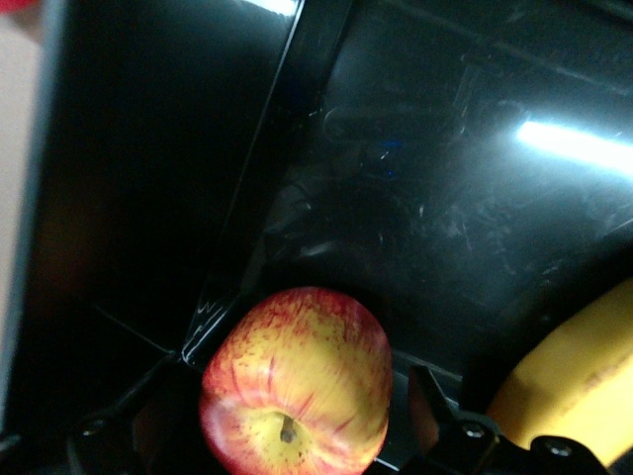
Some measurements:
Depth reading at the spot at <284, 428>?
~4.9 in.
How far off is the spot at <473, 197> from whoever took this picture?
~6.1 in.
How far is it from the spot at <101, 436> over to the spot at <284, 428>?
~2.1 in.
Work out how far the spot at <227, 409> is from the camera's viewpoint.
~5.0 in.
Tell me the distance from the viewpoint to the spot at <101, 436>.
~4.0 in.
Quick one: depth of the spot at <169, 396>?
~5.4 in.
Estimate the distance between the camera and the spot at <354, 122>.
~6.1 in.
